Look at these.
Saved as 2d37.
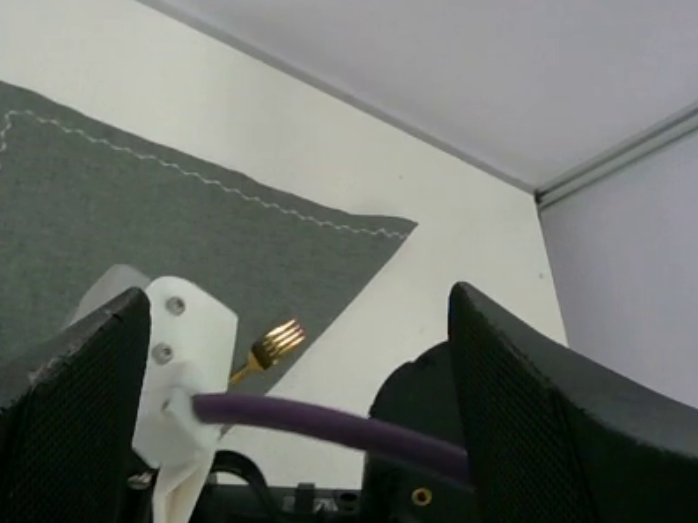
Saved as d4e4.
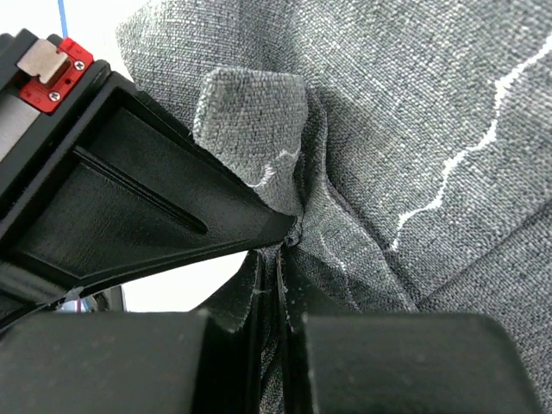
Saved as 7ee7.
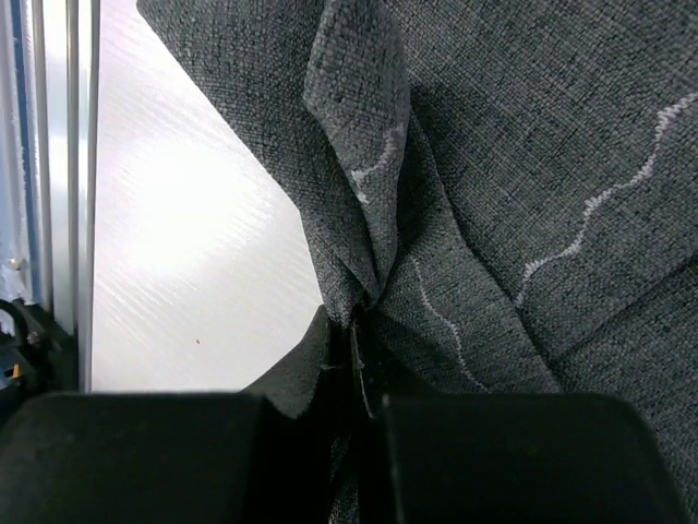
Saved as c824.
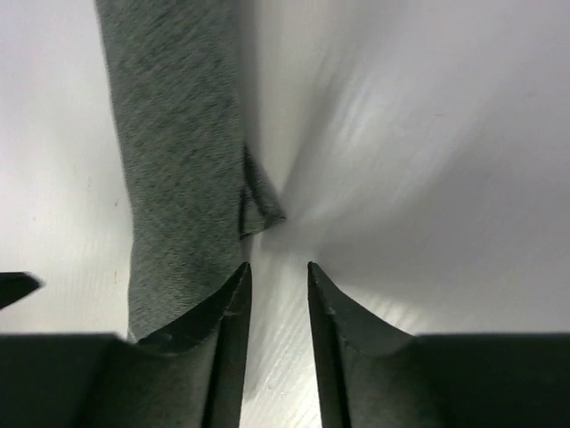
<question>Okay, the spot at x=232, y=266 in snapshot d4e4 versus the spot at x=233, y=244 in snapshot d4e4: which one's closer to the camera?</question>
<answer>spot at x=233, y=244 in snapshot d4e4</answer>
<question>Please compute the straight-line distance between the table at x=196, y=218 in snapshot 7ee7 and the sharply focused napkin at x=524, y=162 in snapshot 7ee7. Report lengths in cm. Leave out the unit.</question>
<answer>13.9</answer>
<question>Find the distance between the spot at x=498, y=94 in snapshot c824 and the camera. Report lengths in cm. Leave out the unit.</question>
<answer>10.2</answer>
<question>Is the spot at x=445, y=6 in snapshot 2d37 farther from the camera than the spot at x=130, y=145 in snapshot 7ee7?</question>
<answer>yes</answer>
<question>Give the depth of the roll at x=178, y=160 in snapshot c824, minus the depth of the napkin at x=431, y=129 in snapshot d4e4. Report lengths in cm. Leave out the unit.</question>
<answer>4.7</answer>
